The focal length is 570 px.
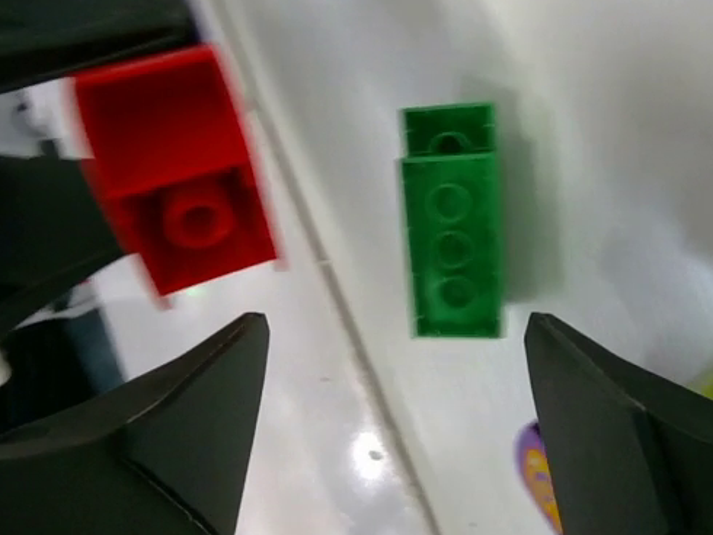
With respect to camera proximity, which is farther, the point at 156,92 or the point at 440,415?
the point at 440,415

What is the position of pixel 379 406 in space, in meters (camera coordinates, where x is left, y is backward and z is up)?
(-0.013, -0.312, -0.075)

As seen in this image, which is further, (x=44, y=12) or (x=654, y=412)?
(x=44, y=12)

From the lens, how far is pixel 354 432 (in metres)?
0.338

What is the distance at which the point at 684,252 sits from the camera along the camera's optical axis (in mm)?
157

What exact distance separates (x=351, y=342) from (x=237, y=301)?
136 millimetres

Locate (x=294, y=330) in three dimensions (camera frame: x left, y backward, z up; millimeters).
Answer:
(38, -363, -39)

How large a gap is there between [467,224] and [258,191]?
2.91 inches

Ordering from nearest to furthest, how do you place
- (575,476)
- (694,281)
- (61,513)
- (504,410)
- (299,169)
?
(61,513) → (575,476) → (694,281) → (504,410) → (299,169)

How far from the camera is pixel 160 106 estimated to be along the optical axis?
4.81 inches

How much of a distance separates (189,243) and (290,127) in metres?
0.195

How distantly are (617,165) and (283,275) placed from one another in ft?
0.752

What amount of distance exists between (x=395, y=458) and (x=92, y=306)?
0.881 meters

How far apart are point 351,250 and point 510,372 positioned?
0.351ft

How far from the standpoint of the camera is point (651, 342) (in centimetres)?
17.3

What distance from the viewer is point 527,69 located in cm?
18.2

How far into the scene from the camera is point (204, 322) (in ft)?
1.619

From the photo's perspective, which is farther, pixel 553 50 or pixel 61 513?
pixel 553 50

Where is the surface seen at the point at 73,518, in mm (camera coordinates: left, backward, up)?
(31, -66, -27)

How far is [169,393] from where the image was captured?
0.312ft

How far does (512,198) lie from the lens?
0.202 m

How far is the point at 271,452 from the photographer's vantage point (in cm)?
44.9

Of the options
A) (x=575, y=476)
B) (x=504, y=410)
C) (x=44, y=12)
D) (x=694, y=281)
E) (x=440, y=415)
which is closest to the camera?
(x=575, y=476)
